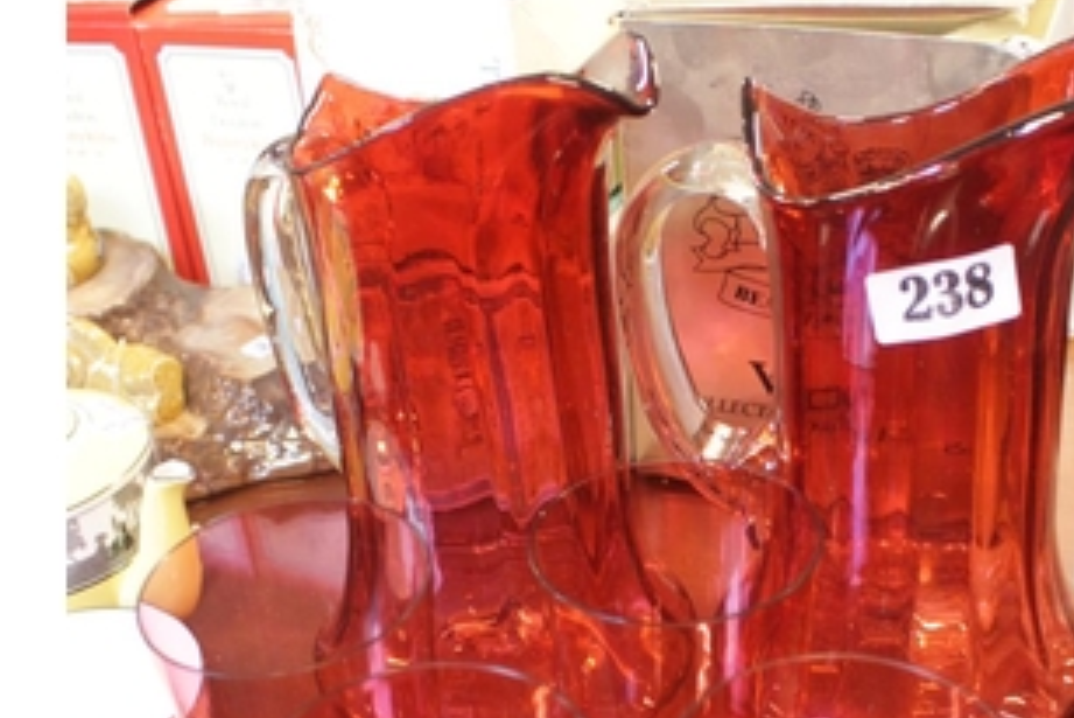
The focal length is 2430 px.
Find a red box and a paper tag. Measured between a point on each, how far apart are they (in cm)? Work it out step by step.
Red box: at (218, 103), depth ≈ 103.9 cm
Paper tag: at (946, 295), depth ≈ 72.2 cm
Gap across the image ≈ 29.5 cm
Depth gap = 103.9 - 72.2 = 31.7 cm
Distance = √(gap across the image² + depth gap²) = √(29.5² + 31.7²) = 43.3 cm
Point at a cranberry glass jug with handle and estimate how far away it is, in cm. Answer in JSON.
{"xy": [928, 359], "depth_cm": 74.0}
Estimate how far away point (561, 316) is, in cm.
78.7
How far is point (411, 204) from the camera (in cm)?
75.0
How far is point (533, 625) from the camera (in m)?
0.800
